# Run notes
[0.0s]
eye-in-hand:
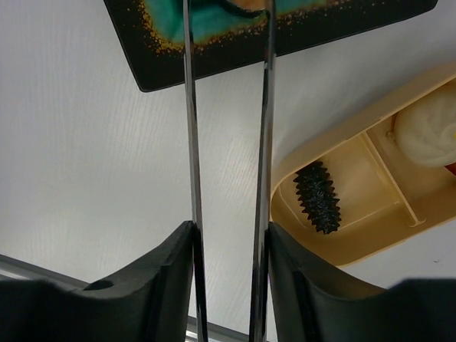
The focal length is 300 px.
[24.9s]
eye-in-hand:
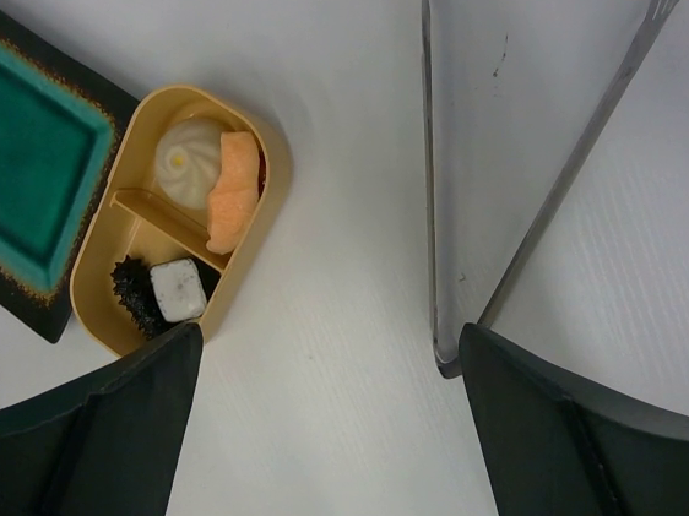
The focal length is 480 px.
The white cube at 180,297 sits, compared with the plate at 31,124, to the right in the photo.
